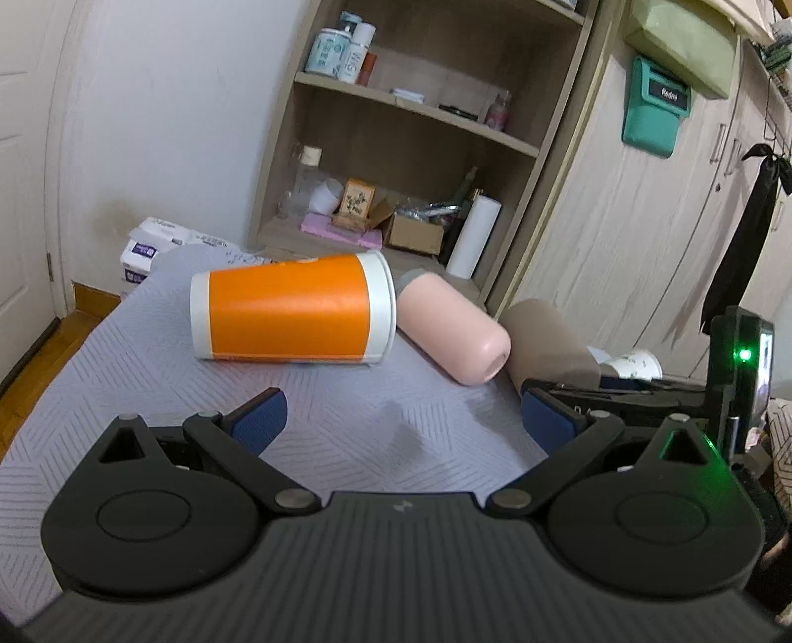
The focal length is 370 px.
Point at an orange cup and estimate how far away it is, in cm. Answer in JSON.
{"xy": [292, 311], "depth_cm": 23.0}
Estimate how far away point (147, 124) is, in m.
0.81
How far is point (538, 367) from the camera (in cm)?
29.1
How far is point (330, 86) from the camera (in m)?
0.54
